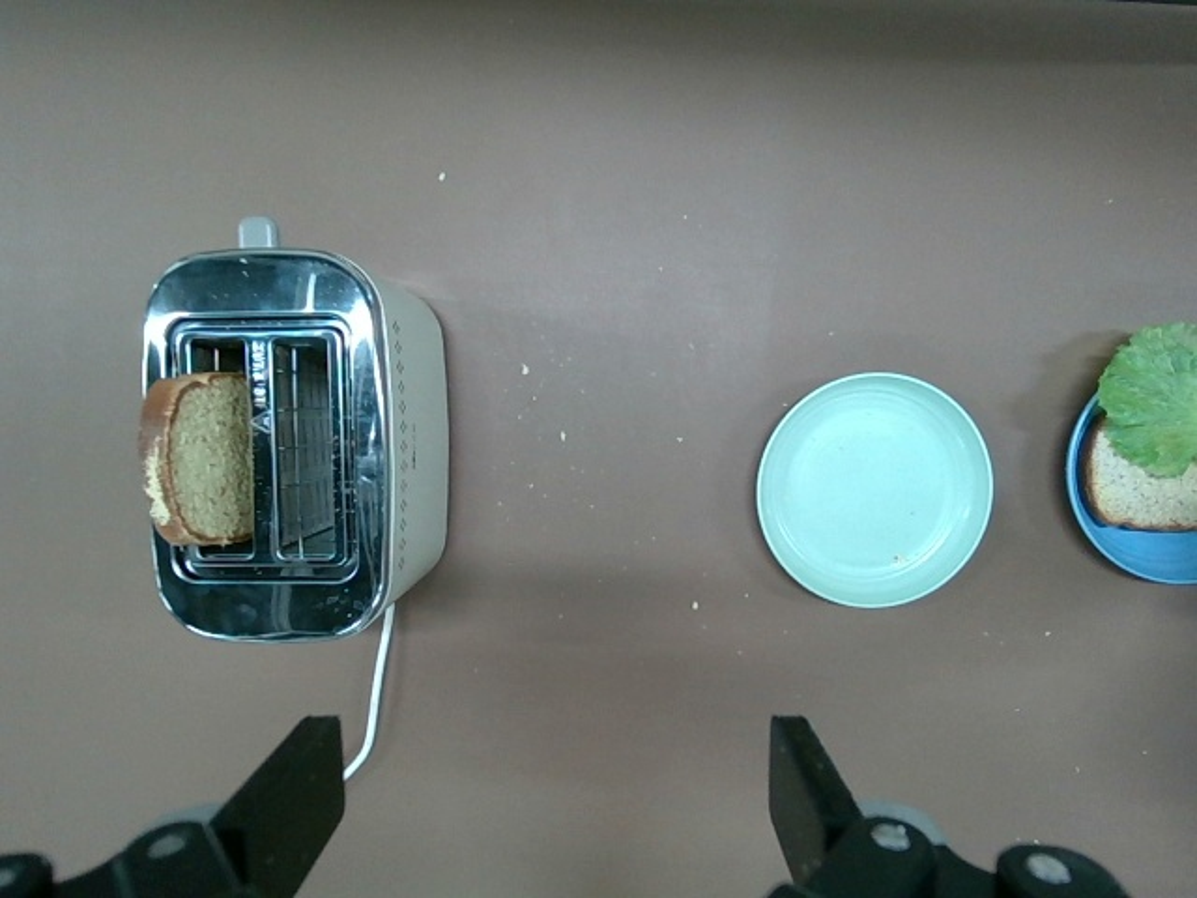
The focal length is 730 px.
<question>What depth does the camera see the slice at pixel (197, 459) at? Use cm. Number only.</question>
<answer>42.7</answer>
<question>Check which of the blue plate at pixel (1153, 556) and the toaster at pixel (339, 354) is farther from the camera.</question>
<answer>blue plate</answer>
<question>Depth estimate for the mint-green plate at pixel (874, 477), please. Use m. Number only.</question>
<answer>0.622</answer>
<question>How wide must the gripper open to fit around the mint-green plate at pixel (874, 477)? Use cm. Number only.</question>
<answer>19.8</answer>
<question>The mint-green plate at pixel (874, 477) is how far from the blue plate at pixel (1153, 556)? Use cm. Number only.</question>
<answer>24.8</answer>
